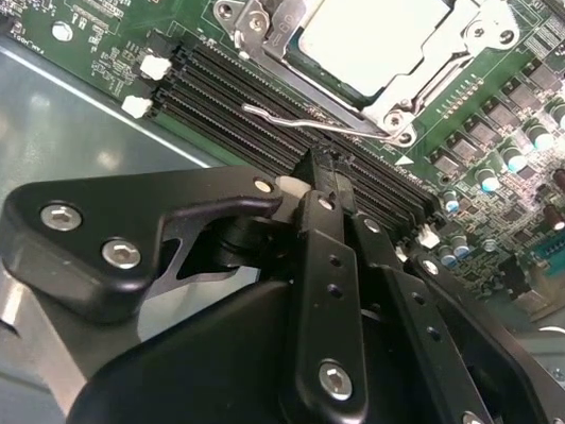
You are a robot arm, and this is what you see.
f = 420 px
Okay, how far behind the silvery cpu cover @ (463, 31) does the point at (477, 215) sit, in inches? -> roughly 2.4 inches
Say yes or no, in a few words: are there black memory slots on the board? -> Yes, there are several.
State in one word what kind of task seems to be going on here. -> Assembly
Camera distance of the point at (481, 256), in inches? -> roughly 9.1 inches
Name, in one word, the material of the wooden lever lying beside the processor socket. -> Metal
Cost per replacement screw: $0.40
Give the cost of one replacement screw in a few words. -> $0.40 per screw
